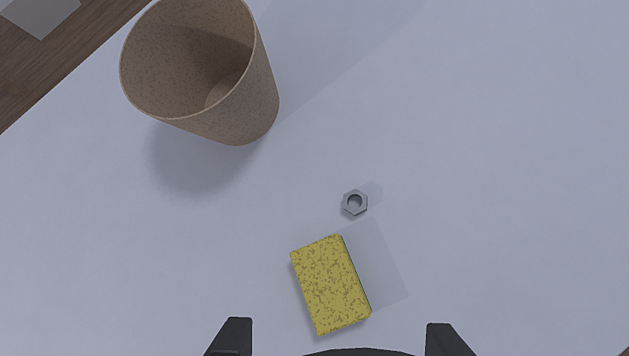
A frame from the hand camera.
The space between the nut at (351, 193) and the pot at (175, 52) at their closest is 126 mm.
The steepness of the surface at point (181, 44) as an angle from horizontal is 81 degrees.
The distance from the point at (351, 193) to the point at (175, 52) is 261 mm.
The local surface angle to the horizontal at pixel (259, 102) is 81 degrees.
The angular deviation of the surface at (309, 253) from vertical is 90 degrees.
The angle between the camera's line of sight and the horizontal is 71 degrees.
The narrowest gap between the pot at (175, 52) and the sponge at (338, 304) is 143 mm.
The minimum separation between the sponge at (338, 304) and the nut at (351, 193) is 26 mm.
